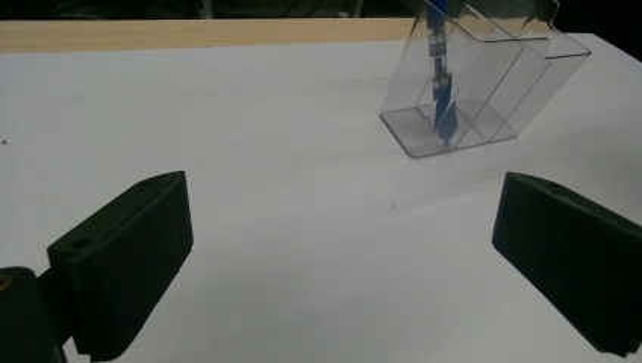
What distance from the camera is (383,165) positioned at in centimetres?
25.6

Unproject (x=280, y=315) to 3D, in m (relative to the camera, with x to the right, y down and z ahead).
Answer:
(-0.021, 0.070, 0.172)

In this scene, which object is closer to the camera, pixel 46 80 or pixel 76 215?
pixel 76 215

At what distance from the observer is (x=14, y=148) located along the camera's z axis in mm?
209

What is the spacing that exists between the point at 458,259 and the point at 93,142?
25.7cm

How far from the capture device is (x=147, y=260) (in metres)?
0.074

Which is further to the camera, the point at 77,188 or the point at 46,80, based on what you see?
the point at 46,80

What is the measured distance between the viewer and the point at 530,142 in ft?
1.008

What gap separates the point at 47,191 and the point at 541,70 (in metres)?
0.332

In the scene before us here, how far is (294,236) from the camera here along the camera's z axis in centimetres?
20.3

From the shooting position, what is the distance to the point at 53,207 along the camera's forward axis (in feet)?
0.620

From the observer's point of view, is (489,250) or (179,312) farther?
(489,250)

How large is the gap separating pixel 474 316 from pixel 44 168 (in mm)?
276

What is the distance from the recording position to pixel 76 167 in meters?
0.209

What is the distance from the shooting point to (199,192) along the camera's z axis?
0.696 feet

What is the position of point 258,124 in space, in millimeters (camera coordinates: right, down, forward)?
(-50, -45, 262)

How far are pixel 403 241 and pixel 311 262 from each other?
0.208 feet
